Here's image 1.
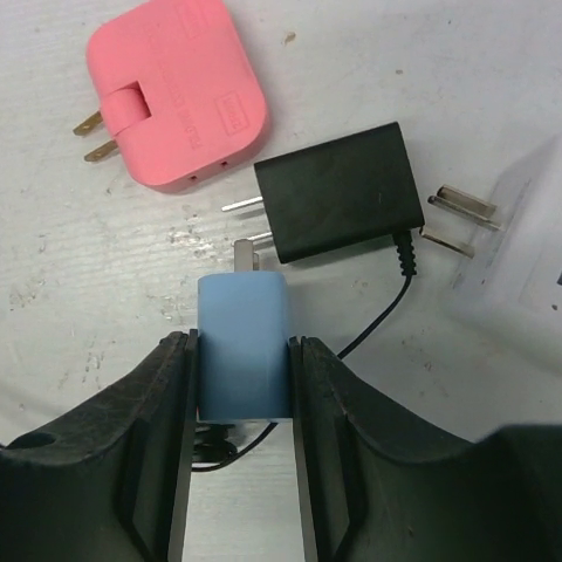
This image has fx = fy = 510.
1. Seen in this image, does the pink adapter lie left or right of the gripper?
left
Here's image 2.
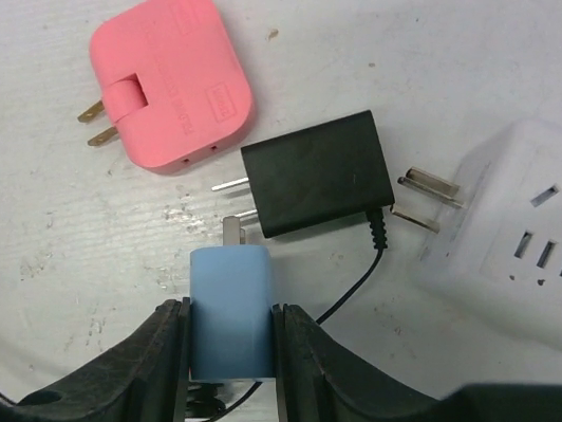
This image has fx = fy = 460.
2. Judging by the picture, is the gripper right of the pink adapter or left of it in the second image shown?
right
